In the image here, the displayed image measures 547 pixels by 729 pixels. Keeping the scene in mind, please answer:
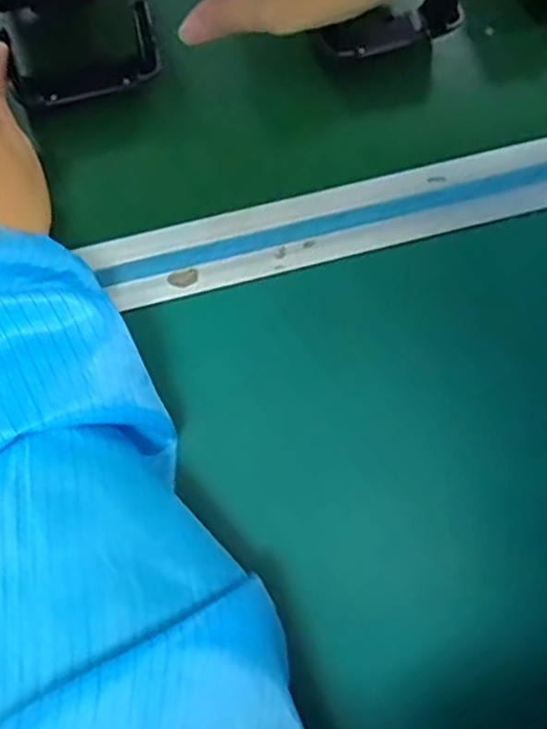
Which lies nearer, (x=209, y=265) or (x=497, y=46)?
(x=209, y=265)

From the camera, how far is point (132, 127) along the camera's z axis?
391 mm

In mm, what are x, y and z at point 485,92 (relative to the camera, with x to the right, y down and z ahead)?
(121, -159, 424)

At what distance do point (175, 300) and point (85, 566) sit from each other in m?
0.155

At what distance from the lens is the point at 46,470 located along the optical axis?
261 millimetres

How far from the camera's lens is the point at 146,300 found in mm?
358

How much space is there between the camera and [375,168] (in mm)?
404

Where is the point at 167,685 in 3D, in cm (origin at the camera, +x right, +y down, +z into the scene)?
(-3.6, 10.7, 23.8)

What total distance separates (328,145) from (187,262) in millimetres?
108

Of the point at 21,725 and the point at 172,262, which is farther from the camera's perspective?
the point at 172,262

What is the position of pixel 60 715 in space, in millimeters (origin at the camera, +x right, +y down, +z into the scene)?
(-63, 104, 206)

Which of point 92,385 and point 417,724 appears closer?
point 92,385

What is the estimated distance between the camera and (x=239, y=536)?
0.336 metres

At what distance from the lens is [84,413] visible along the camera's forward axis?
271 millimetres

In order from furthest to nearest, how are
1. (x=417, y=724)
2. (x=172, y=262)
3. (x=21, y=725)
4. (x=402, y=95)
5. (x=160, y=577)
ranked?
1. (x=402, y=95)
2. (x=172, y=262)
3. (x=417, y=724)
4. (x=160, y=577)
5. (x=21, y=725)

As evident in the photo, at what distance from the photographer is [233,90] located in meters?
0.396

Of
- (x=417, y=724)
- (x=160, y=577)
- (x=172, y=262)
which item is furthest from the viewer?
(x=172, y=262)

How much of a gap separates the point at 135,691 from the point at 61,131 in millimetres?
290

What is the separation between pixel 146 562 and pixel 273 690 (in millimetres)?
66

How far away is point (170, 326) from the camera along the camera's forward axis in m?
0.356

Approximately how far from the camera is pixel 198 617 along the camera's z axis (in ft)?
0.869

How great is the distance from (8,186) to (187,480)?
0.163m

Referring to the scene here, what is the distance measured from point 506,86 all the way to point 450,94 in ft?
0.114
